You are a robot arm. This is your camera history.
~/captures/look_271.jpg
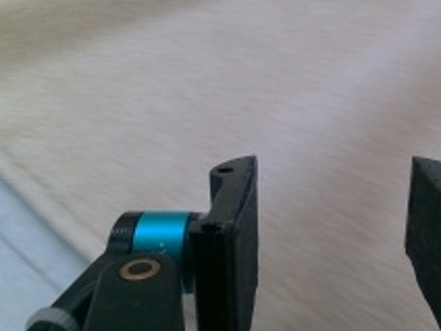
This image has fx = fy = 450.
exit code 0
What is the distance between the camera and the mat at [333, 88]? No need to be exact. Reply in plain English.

Around 17 cm.

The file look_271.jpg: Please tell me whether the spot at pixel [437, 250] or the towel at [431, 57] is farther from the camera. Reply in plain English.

The towel at [431, 57].

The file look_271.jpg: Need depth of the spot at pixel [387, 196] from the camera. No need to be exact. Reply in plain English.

It's about 14 cm away.

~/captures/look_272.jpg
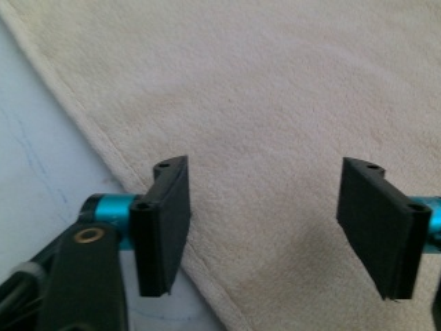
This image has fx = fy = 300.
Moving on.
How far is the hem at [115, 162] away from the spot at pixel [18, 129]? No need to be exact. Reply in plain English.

I'd say 4 cm.

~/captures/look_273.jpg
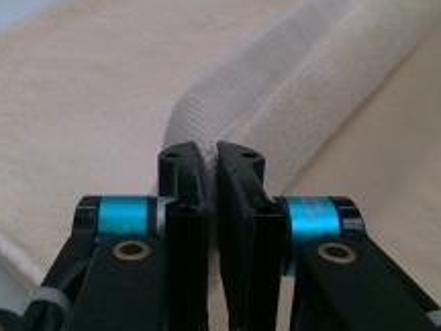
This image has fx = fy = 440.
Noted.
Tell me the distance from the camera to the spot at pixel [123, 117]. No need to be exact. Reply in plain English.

About 26 cm.

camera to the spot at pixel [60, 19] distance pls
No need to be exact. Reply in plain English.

Close to 34 cm.

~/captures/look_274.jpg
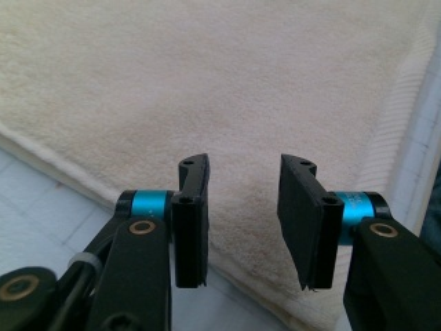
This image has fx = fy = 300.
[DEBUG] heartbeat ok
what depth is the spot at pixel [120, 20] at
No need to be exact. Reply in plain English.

I'd estimate 19 cm.

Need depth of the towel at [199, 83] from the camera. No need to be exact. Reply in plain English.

The towel at [199, 83] sits about 17 cm away.

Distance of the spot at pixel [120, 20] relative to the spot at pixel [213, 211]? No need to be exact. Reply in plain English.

I get 14 cm.

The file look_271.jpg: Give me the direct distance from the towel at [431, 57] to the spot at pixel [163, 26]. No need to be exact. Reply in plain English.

It comes to 11 cm.

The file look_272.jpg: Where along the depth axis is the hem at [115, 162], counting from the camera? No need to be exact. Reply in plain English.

Looks like 12 cm.

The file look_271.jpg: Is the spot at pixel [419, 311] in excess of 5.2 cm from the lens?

yes

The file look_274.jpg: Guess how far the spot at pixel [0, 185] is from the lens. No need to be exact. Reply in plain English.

I'd say 13 cm.

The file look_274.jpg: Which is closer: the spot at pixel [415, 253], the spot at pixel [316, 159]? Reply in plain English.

The nearer one is the spot at pixel [415, 253].

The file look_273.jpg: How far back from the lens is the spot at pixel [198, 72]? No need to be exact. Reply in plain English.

Approximately 30 cm.

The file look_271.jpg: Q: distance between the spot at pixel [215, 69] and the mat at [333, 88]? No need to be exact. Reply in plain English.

Roughly 5 cm.

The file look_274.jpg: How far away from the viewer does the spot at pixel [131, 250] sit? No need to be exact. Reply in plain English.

Roughly 6 cm.

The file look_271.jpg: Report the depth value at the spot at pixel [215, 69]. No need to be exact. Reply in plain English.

Looks like 18 cm.

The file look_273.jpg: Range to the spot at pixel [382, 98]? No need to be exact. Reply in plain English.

Depth: 29 cm.

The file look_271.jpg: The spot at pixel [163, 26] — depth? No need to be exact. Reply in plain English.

19 cm.

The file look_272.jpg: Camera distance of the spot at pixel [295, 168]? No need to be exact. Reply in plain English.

I'd estimate 11 cm.

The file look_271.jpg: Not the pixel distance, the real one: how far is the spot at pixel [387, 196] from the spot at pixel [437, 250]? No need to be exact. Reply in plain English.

The distance is about 6 cm.

